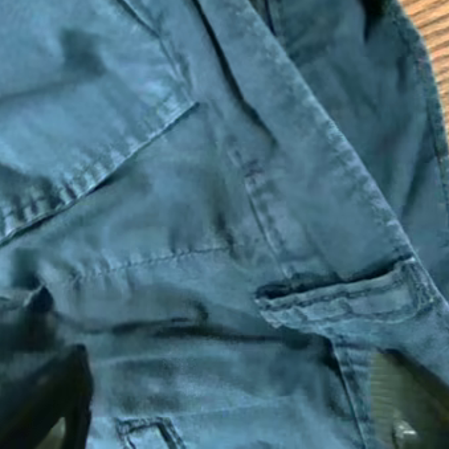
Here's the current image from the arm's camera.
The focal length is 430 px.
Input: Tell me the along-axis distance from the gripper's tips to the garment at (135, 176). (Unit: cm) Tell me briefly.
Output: Still 4.3 centimetres.
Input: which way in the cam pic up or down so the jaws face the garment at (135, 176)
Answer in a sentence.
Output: The answer is up.
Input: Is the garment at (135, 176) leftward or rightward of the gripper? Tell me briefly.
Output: Hmm, left.
